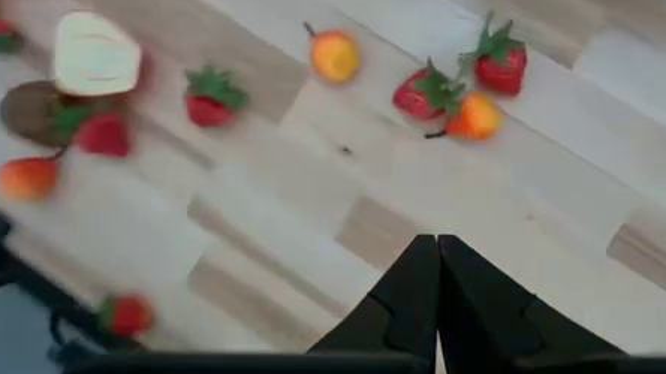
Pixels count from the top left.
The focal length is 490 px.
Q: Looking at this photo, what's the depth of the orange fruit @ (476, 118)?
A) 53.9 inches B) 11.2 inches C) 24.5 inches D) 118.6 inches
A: B
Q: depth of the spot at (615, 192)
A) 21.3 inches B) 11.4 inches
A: B
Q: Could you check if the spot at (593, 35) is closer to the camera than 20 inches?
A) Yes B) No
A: A
